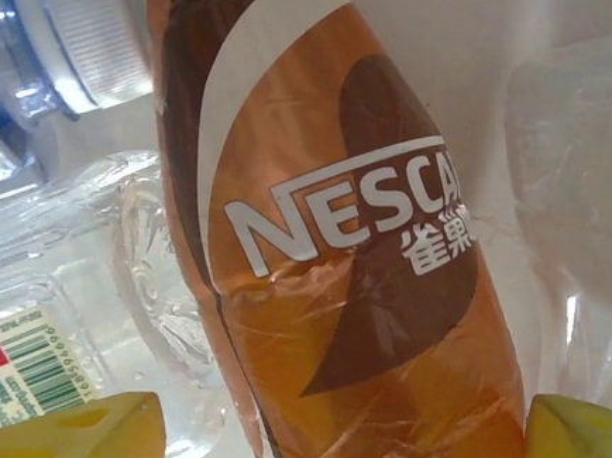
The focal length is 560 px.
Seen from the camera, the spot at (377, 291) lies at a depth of 8.4 cm.
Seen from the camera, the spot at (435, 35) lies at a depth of 12.8 cm.
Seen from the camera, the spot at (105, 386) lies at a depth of 16.0 cm.
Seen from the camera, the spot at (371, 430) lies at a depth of 8.5 cm.
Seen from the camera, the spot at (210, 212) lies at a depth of 8.8 cm.
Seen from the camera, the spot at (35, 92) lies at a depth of 11.1 cm.
